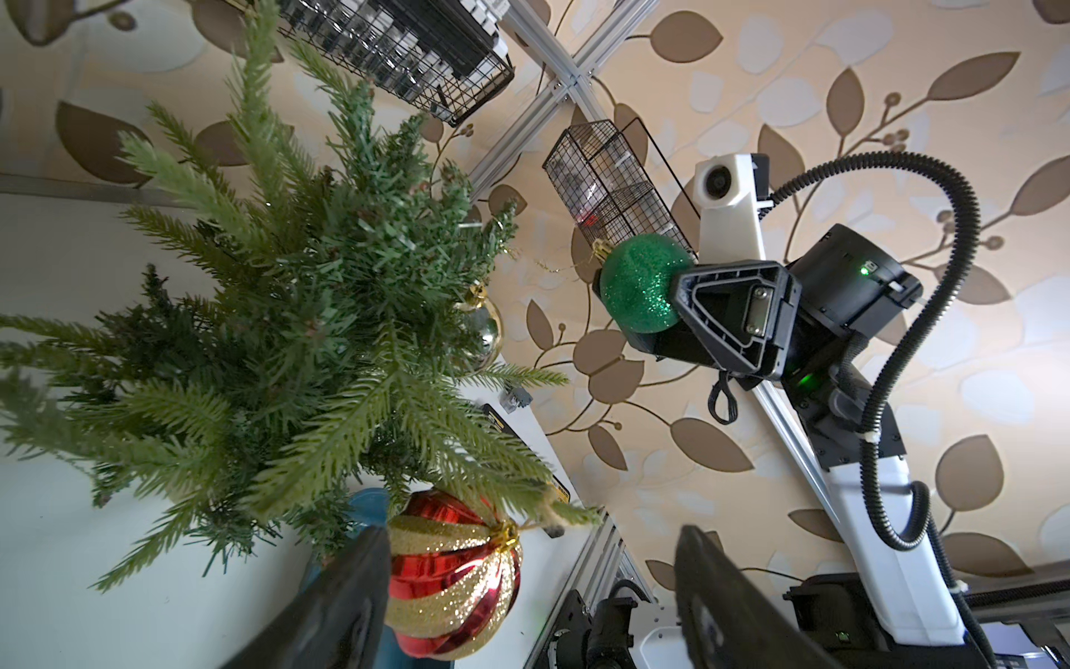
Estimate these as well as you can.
The green glitter bauble is roughly 1.7 inches across.
The distance from the camera to the green glitter bauble is 8.9 inches.
